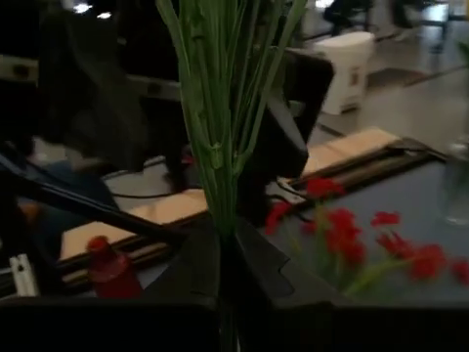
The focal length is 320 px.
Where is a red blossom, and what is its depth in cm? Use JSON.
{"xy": [462, 270], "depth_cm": 40.4}
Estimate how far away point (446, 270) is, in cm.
41.2
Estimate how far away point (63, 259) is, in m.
0.557
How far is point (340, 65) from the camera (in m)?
2.765
